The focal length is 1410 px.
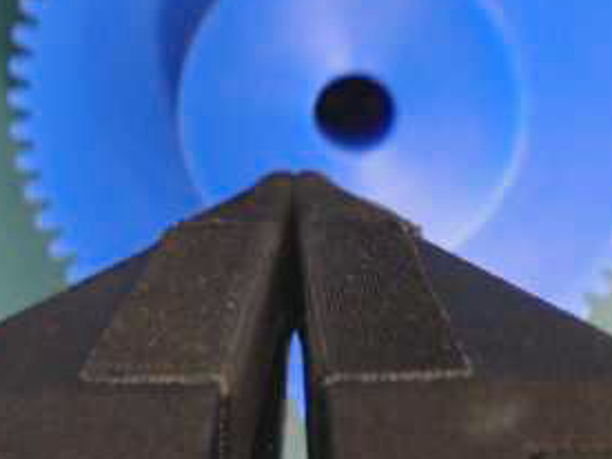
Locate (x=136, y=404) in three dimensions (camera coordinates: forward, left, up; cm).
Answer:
(9.8, 1.2, -1.2)

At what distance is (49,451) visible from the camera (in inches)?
3.64

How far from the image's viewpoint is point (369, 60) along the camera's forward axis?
204 millimetres

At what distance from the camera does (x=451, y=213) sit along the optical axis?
211 millimetres

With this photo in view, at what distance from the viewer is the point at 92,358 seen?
0.105 metres

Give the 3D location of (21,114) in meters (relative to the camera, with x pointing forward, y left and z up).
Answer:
(0.227, 0.046, 0.019)

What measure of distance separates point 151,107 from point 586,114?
6.6cm

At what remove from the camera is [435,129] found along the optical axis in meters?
0.207

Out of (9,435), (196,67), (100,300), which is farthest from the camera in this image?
(196,67)

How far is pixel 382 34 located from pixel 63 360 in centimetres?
11.0

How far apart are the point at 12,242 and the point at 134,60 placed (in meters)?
0.042

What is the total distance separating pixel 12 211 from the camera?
0.232 metres

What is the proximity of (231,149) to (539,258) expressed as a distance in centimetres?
5.2

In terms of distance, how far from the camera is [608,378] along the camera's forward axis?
9.7 centimetres

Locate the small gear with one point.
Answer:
(342, 94)

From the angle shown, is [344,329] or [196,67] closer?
[344,329]

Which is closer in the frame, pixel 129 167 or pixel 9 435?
pixel 9 435

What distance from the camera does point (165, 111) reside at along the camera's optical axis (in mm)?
213
